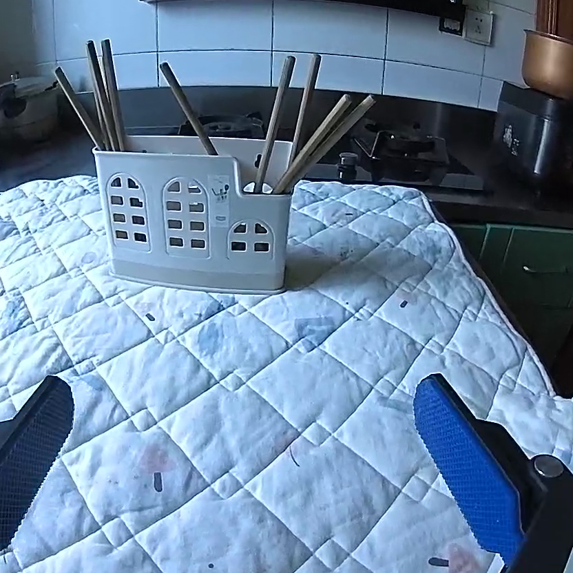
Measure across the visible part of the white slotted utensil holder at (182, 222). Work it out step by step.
Physical size: about 18.5 cm
Edges: (102, 209), (288, 217)
Size in pixels = sqrt((288 - 102)^2 + (217 - 209)^2) = 186 px
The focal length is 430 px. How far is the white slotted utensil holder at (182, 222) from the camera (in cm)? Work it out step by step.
Depth = focal length * physical size / size in pixels = 430 * 18.5 / 186 = 42.8 cm
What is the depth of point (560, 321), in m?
0.844
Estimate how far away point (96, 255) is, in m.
0.489
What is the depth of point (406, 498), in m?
0.227
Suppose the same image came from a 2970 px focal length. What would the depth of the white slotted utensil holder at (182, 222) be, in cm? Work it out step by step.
Depth = focal length * physical size / size in pixels = 2970 * 18.5 / 186 = 295.4 cm
